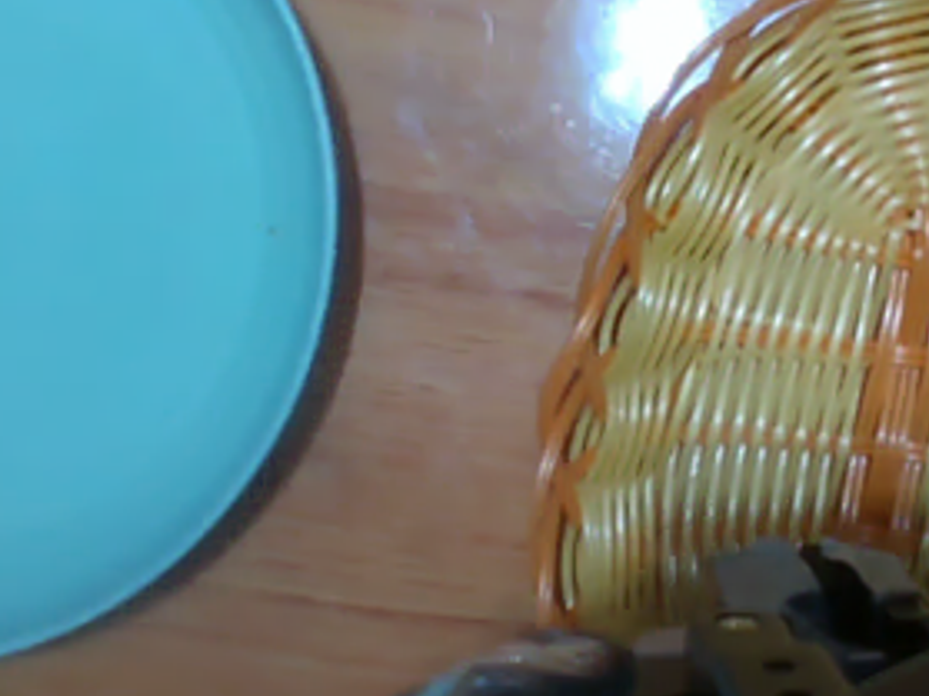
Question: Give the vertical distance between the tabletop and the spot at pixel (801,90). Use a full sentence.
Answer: The spot at pixel (801,90) is 0.019 m above the tabletop.

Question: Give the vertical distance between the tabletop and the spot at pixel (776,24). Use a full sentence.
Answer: The spot at pixel (776,24) is 0.030 m above the tabletop.

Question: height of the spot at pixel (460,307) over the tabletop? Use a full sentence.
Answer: Relative to the tabletop, the height of the spot at pixel (460,307) is 0.000 m.

